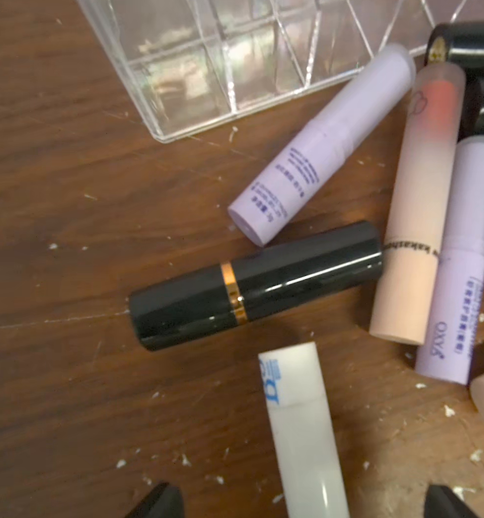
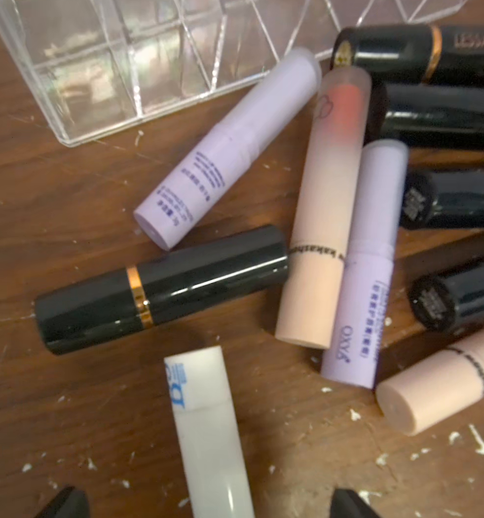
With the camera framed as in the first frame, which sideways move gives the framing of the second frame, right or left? Right
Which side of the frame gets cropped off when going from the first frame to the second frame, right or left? Left
